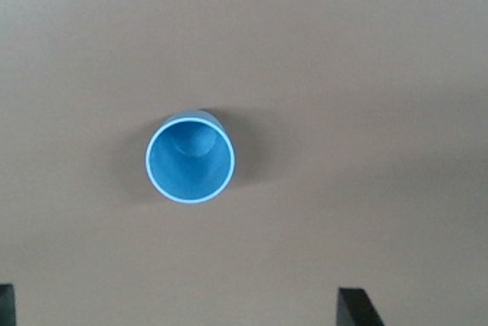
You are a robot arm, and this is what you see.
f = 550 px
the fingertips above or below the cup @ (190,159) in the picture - below
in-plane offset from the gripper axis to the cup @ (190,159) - left: 1 cm / down: 5 cm
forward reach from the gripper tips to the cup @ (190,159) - 41 cm
